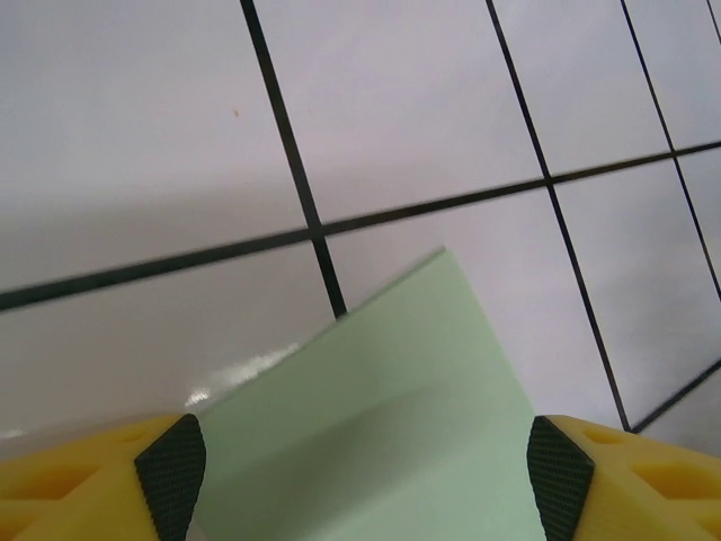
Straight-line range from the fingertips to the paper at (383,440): three centimetres.
